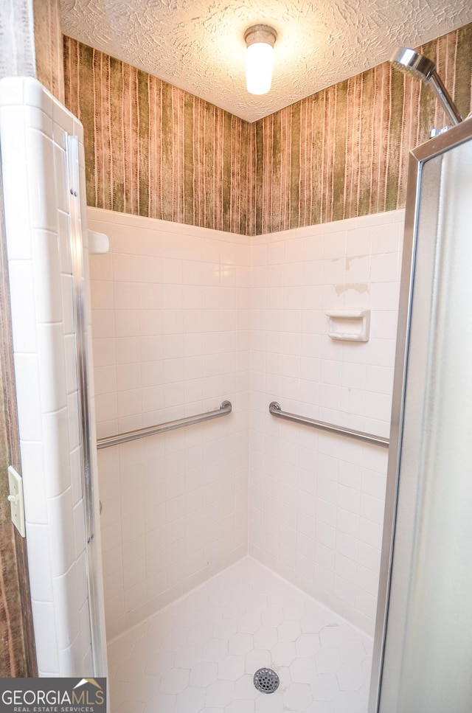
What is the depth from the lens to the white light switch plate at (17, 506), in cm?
69.3
